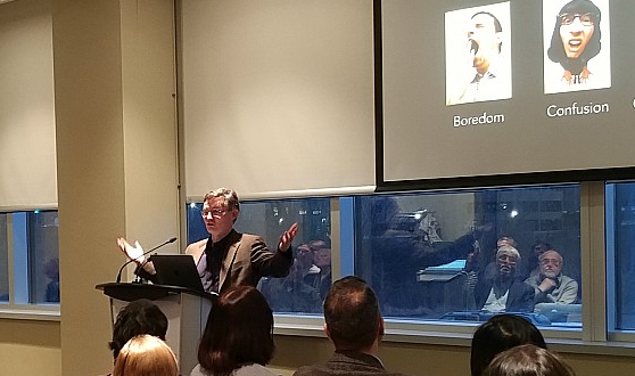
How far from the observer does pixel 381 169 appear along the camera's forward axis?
5086mm

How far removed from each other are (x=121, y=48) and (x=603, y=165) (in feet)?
9.47

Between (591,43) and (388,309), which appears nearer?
(591,43)

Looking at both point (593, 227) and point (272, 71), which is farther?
point (272, 71)

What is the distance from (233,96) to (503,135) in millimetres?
1797

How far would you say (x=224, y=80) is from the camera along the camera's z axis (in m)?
5.82

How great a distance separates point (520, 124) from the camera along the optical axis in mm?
4658

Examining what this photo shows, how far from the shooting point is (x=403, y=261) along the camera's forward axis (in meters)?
5.35

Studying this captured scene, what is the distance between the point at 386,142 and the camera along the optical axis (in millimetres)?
5074

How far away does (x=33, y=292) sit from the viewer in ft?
23.2

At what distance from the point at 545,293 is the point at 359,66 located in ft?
5.15

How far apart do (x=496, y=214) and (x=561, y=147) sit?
64 cm

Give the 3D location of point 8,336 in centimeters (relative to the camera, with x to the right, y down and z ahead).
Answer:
(-236, 113, 701)

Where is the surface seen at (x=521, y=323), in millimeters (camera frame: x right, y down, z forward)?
(617, 410, 2917)

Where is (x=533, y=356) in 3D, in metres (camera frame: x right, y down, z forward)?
(0.43, 0.34, 1.93)

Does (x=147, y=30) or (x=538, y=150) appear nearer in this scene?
(x=538, y=150)

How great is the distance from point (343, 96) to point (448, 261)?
108 centimetres

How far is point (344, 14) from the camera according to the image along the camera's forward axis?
17.5ft

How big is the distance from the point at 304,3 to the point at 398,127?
3.30ft

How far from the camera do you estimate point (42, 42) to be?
22.2ft

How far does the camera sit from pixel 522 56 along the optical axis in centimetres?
465
